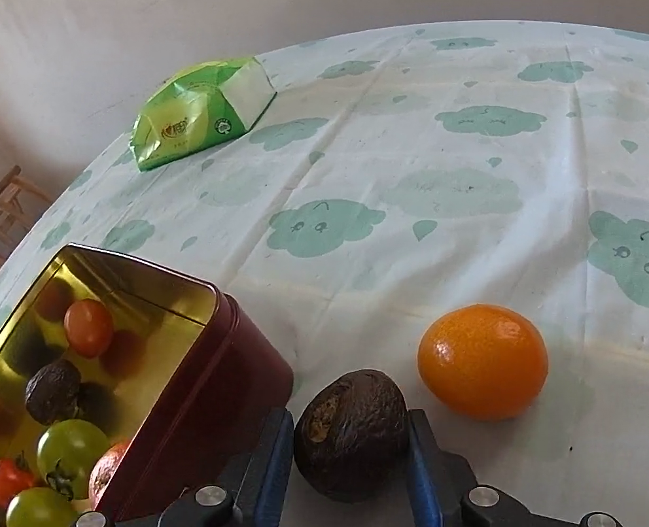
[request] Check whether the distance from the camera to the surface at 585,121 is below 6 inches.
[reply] no
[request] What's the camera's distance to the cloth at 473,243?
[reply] around 6.6 inches
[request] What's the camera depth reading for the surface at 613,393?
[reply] around 4.0 inches
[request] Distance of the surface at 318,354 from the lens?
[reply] around 6.1 inches
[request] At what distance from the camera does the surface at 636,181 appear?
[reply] around 6.2 inches
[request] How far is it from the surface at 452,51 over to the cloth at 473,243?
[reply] around 10.6 inches
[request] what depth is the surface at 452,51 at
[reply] around 13.4 inches
